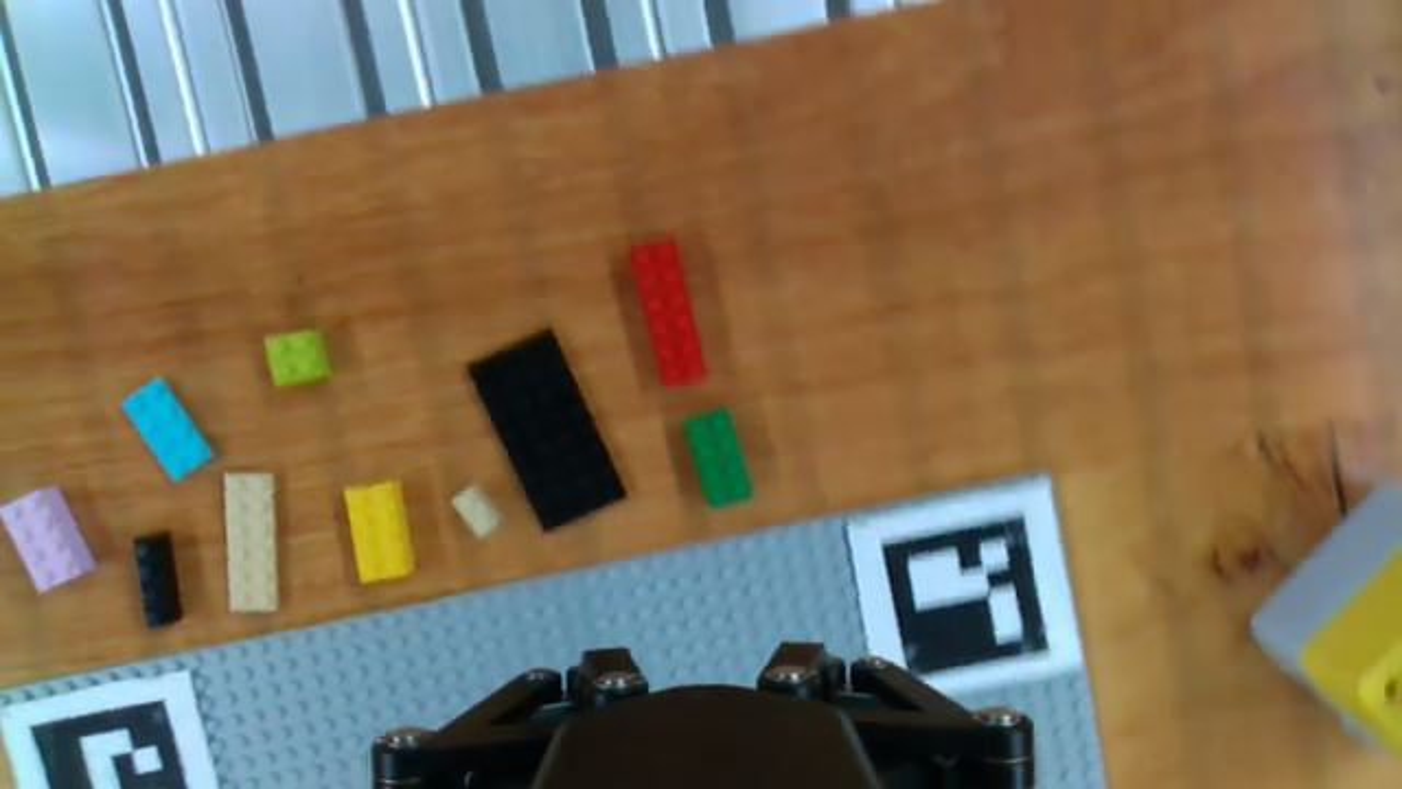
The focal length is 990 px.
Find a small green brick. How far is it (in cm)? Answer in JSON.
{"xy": [717, 456], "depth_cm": 35.4}
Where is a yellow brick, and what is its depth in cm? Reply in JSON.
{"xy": [377, 500], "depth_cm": 35.5}
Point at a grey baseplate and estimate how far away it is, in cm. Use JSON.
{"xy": [309, 691], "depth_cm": 36.5}
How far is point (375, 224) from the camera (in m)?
0.35
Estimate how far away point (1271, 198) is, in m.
0.35
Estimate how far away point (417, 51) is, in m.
0.35
